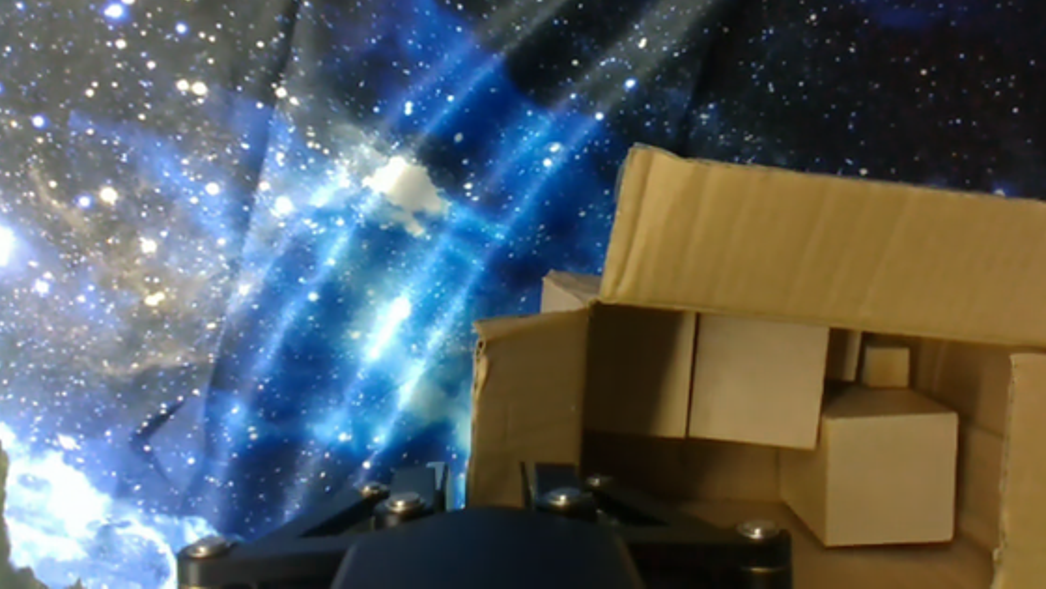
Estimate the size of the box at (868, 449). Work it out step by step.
Real size ≈ 6.9 cm
Endpoints: (868, 389), (868, 543)
Size in pixels = 543 - 389 = 154 px
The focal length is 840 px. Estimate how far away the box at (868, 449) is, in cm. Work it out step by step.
Distance = focal length * real size / size in pixels = 840 * 6.9 / 154 = 37.6 cm
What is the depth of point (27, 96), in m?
0.41
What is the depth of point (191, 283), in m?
0.42
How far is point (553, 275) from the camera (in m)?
0.41
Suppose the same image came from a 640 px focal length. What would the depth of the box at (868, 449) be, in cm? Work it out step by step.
Distance = focal length * real size / size in pixels = 640 * 6.9 / 154 = 28.7 cm
